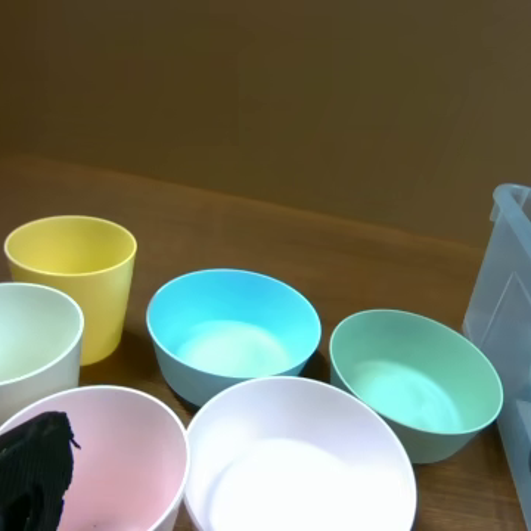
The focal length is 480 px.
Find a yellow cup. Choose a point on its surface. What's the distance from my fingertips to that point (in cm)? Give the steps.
Where the fingertips would meet: at (300, 436), depth: about 9.5 cm
Yellow cup: at (70, 251), depth: about 33.4 cm
Ahead = object depth - fingertip depth = 33.4 - 9.5 = 23.9 cm
Right of the fingertips: about -16.4 cm
Down from the fingertips: about -4.4 cm
Distance = sqrt(ahead^2 + right^2 + down^2) = sqrt(23.9^2 + (-16.4)^2 + (-4.4)^2) = 29.3 cm
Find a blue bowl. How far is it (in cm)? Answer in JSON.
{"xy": [233, 323], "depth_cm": 38.8}
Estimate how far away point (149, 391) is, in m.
0.319
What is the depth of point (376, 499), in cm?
25.6
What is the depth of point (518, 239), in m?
0.328
